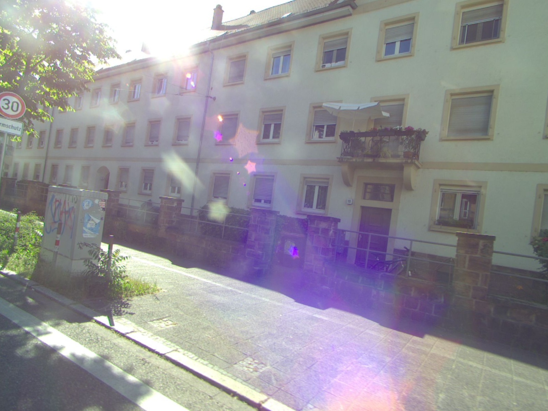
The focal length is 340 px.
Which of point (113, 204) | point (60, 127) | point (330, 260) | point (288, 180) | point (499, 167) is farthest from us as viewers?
point (60, 127)

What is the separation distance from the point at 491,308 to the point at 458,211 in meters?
6.62

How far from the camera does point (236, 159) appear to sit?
668 inches

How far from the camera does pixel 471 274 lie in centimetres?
582

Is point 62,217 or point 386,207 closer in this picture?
point 62,217

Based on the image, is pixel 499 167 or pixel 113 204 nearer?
pixel 499 167

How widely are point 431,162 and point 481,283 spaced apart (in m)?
7.08

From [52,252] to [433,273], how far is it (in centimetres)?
1103

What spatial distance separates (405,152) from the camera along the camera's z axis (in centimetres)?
1185

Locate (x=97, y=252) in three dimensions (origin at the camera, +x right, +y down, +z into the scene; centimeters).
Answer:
(-332, 86, 620)

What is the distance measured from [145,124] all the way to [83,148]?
818 cm

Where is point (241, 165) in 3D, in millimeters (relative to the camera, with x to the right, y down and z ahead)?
(-1603, -1921, 16754)

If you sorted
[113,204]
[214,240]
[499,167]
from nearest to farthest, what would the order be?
[214,240] < [499,167] < [113,204]

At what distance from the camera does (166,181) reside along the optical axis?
65.3 feet

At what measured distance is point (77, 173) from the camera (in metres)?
26.2

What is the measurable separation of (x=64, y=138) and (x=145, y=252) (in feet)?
79.7

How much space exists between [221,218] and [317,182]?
599 centimetres

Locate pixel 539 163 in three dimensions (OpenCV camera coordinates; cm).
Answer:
(780, -119, 1041)

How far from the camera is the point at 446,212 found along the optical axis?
39.3 feet

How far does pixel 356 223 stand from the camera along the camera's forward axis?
520 inches

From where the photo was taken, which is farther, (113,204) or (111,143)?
(111,143)

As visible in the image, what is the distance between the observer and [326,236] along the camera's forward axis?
732 centimetres

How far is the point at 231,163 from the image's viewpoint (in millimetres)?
17123
